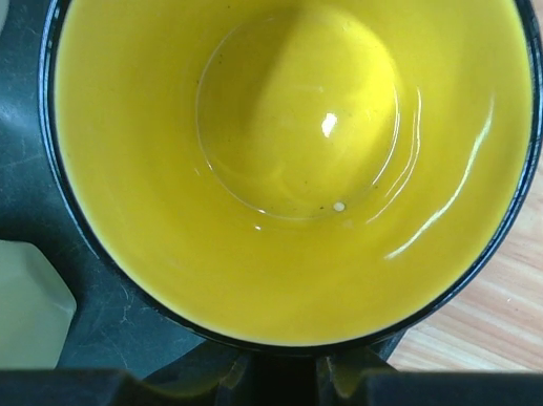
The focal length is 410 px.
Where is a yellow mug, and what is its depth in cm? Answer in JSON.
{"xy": [301, 170], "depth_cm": 14.3}
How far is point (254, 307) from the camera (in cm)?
9.4
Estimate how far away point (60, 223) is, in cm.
18.1
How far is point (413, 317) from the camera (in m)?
0.083
